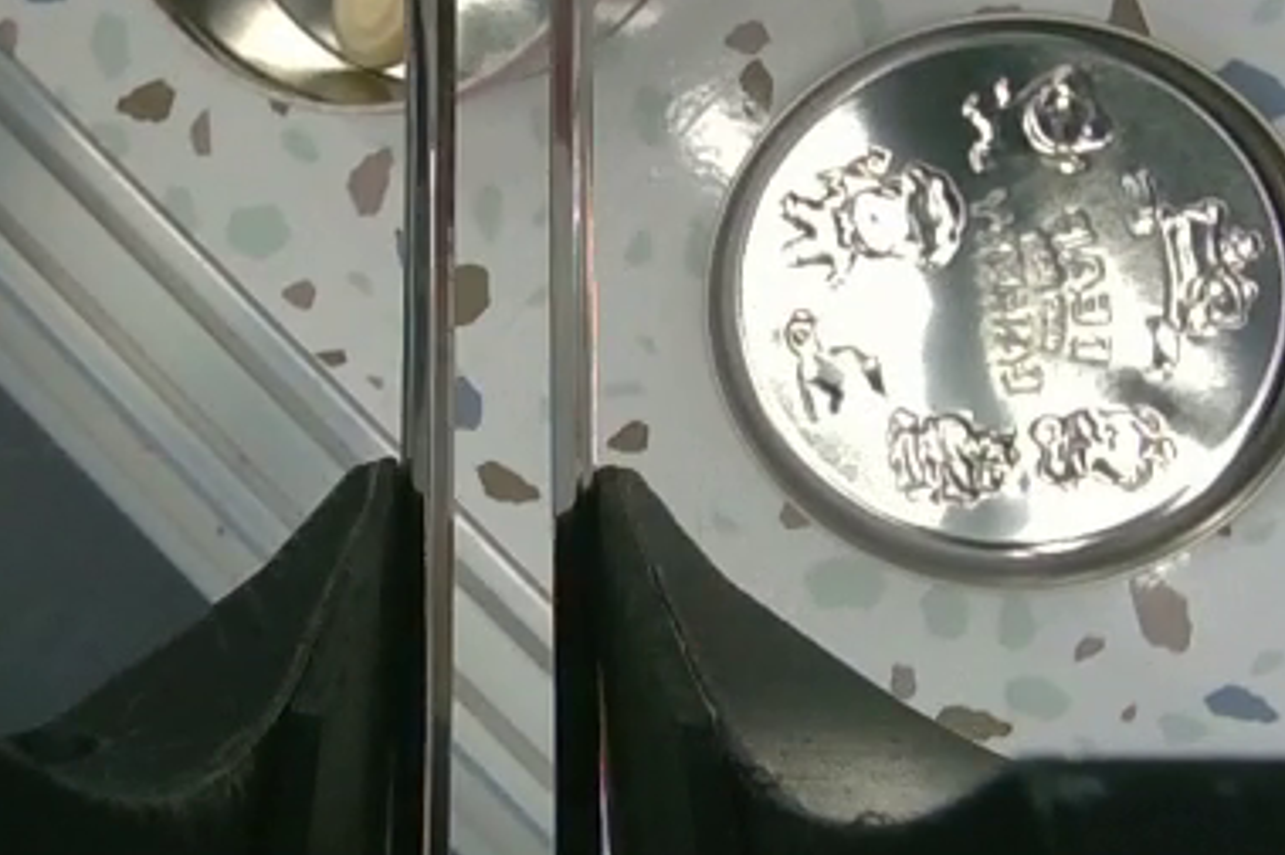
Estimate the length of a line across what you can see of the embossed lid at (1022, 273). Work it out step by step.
Actual size ~ 13.6 cm
Opposite edges: (1022, 18), (1022, 581)
Size in pixels = 581 - 18 = 563 px
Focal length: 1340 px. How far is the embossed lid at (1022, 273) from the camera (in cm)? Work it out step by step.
Distance from the camera = focal length * actual size / size in pixels = 1340 * 13.6 / 563 = 32.4 cm
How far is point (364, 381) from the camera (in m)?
0.389
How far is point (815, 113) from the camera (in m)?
0.322
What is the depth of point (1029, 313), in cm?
31.7
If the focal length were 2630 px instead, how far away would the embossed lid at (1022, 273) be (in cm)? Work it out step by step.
Distance from the camera = focal length * actual size / size in pixels = 2630 * 13.6 / 563 = 63.5 cm
